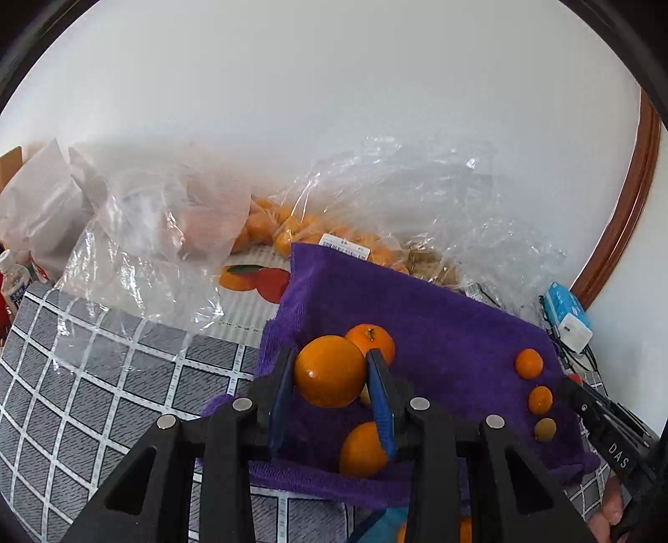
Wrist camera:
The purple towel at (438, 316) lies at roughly 264 millimeters from the camera.
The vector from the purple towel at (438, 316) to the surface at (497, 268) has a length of 159 millimeters.
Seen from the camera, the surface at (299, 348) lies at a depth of 164 millimeters.
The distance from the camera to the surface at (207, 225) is 215 millimeters.
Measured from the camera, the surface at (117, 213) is 176 millimeters away.
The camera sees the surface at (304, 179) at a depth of 281 millimeters.
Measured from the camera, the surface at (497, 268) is 326 millimeters away.
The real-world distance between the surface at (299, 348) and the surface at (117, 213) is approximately 218 millimeters.
